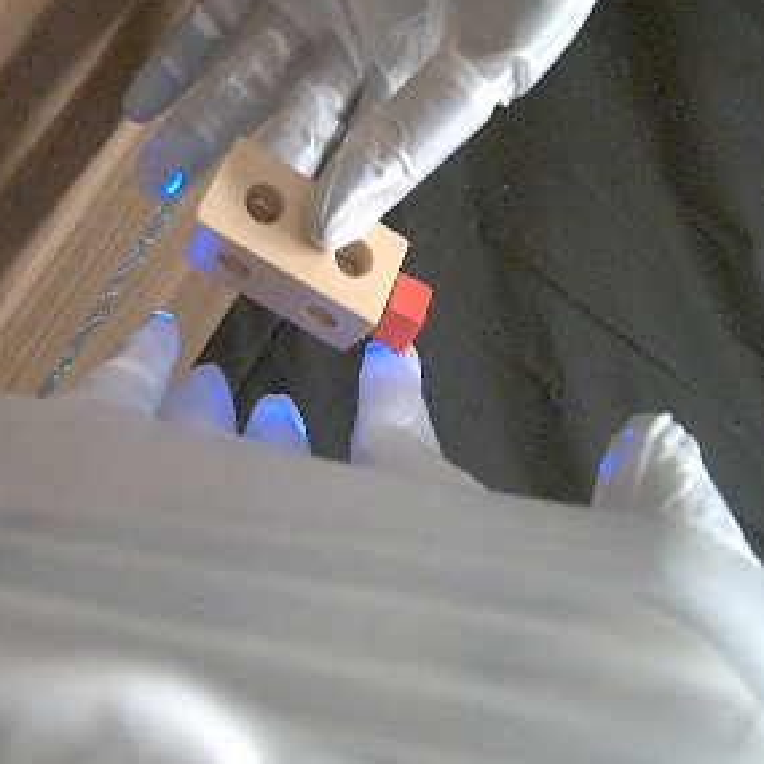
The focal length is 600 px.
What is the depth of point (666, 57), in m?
0.70
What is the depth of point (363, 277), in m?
0.18
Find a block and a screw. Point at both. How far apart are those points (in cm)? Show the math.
Block: pixel (306, 250), depth ~ 17.8 cm
Screw: pixel (398, 317), depth ~ 17.7 cm
Gap in the image plane ~ 3.3 cm
Depth gap = 17.8 - 17.7 = 0.1 cm
Total distance = sqrt(gap in the image plane**2 + depth gap**2) = sqrt(3.3**2 + 0.1**2) = 3.3 cm
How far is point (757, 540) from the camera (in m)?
0.63
